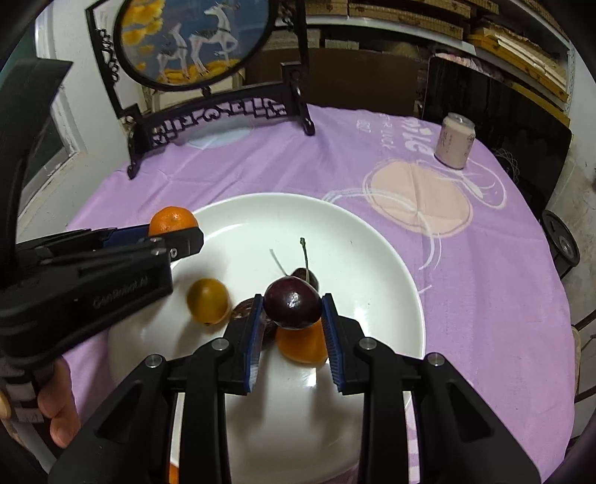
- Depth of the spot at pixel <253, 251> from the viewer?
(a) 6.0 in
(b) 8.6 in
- (b)
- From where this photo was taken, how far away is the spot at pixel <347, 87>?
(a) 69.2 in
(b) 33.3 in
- (b)
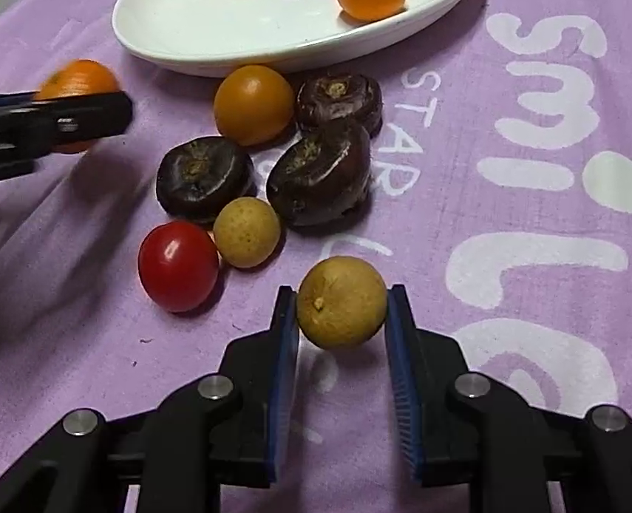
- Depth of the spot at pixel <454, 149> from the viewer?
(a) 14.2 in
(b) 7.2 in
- (b)
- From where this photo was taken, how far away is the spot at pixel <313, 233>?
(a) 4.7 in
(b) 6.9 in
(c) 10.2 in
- (b)
